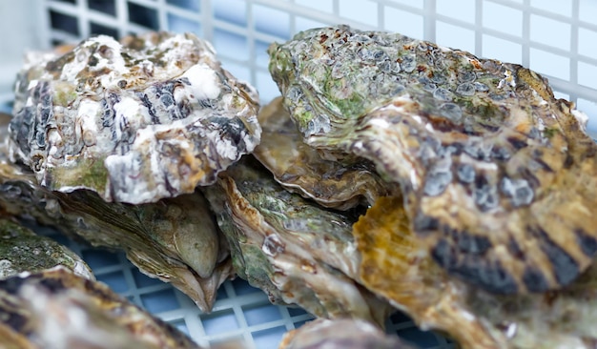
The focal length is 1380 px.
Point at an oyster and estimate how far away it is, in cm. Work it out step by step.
Pixel: (132, 116)
Endpoints: (11, 122), (256, 112)
Apparent size = √((256 − 11)² + (122 − 112)²) = 245 px
Actual size ≈ 7.5 cm
Distance = focal length × actual size / apparent size = 1380 × 7.5 / 245 = 42.2 cm
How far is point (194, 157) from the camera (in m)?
0.408
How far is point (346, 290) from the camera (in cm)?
40.2
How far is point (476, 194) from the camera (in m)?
0.376
